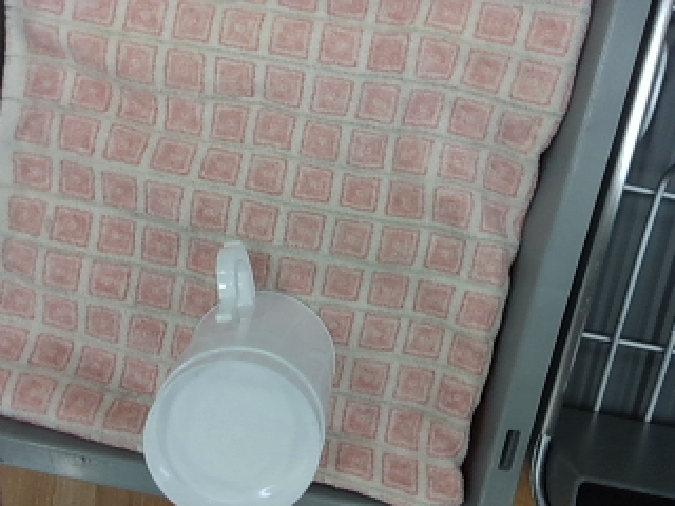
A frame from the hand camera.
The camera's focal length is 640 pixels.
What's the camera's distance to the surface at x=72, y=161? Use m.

The camera is 0.304m from the surface at x=72, y=161.

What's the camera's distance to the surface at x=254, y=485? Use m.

The camera is 0.245m from the surface at x=254, y=485.

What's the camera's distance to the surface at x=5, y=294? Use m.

The camera is 0.318m from the surface at x=5, y=294.

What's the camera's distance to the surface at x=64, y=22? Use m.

The camera is 0.292m from the surface at x=64, y=22.

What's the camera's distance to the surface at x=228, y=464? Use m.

The camera is 0.246m from the surface at x=228, y=464.

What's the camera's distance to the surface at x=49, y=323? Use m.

The camera is 0.320m from the surface at x=49, y=323.

